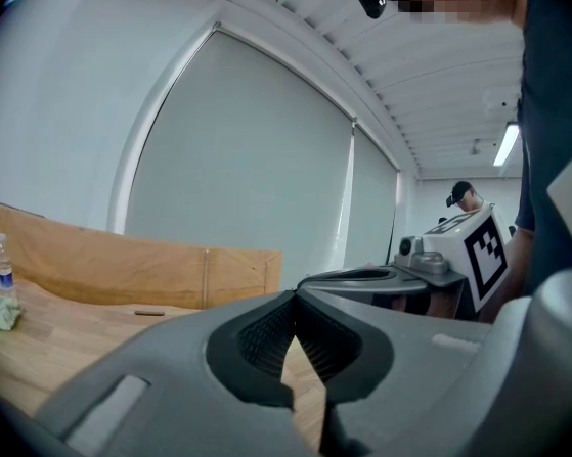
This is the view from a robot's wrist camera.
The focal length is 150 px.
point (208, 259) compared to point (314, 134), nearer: point (208, 259)
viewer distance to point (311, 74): 106.7 centimetres
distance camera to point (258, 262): 82.7 centimetres
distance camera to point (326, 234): 151.1 centimetres
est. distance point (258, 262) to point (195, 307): 38.1 centimetres
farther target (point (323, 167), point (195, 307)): point (323, 167)
